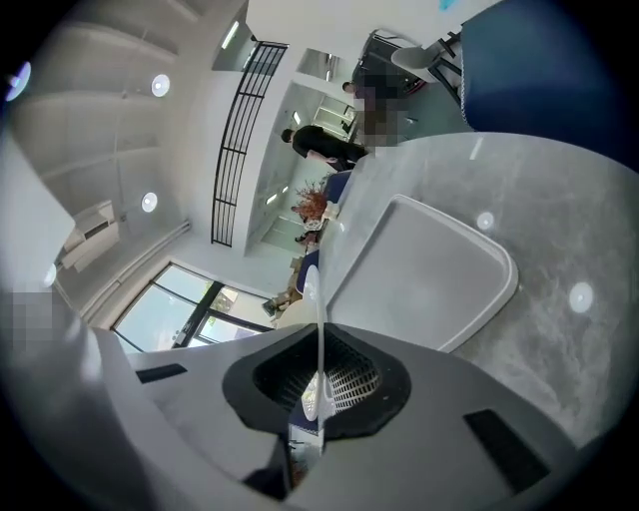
> Depth order question: does the spot at (261, 200) come after the spot at (352, 240) going away from the camera? Answer yes or no.
Yes
> Report the depth value at the spot at (211, 190). Measure in meters. Roughly is fine.
3.6m
> Depth estimate for the spot at (342, 195), please. Measure in meters. Roughly is fine.
0.9m
> Assess if the spot at (283, 156) is at a larger distance from the camera than the spot at (450, 206). Answer yes or no.
Yes
> How distant is the spot at (342, 195) from the spot at (211, 190) (meters)? Roughly is fine.
4.5m
> Distance of the spot at (196, 263) from the lens (meters)? Roughly is fine.
3.7m
> dist the spot at (261, 200) to the spot at (283, 156) (meters)? Roughly is fine.
1.6m
> Find the distance between the spot at (196, 263) and the spot at (352, 240). Measure in meters. Roughly is fine.
5.0m
